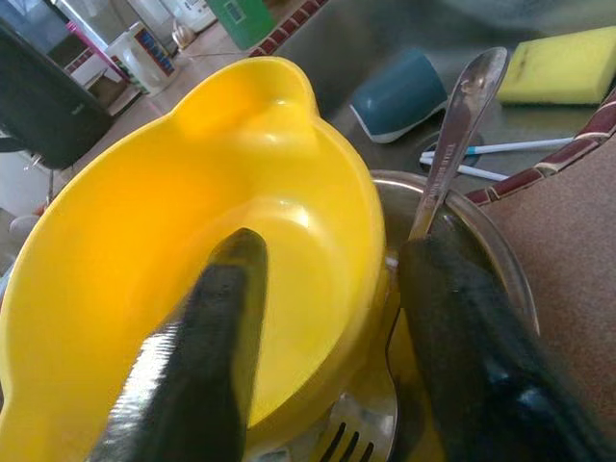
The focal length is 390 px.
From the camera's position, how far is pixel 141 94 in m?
0.724

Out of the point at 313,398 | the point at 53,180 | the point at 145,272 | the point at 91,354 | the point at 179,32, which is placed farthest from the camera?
the point at 179,32

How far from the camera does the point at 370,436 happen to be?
0.105 meters

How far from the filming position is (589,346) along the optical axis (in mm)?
106

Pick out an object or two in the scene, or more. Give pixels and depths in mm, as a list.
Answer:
- spoon [462,124]: 148 mm

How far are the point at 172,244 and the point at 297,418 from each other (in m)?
0.112

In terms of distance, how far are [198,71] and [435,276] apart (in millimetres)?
596

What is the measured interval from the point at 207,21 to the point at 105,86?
10.67 inches

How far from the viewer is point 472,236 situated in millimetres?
126

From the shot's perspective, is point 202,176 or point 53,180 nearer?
point 202,176

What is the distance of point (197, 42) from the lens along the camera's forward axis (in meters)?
0.748

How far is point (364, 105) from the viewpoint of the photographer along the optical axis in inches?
17.30

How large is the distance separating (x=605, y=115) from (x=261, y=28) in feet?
1.442

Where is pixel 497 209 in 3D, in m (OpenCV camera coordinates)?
(0.073, -0.007, 0.148)

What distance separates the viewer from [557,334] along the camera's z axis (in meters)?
0.111

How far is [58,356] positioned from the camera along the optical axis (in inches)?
4.97

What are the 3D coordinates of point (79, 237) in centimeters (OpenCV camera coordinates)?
(-8.6, 0.4, 14.4)

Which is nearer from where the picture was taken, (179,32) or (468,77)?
(468,77)
